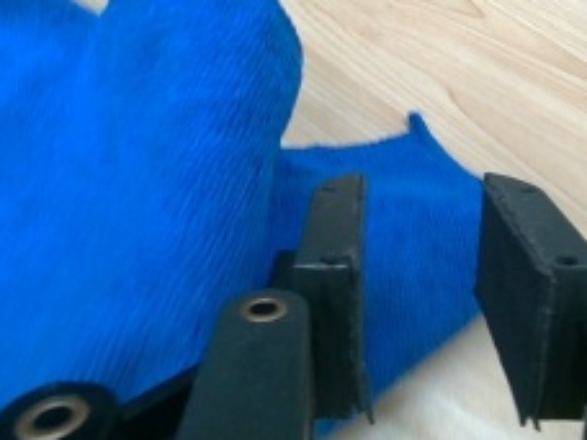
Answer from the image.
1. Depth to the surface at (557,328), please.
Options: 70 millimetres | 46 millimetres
70 millimetres
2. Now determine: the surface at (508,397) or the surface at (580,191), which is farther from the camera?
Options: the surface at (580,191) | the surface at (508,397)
the surface at (580,191)
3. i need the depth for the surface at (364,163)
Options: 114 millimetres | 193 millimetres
193 millimetres
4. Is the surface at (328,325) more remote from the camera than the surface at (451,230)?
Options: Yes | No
No
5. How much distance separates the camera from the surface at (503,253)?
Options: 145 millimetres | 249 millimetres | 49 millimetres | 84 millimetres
84 millimetres
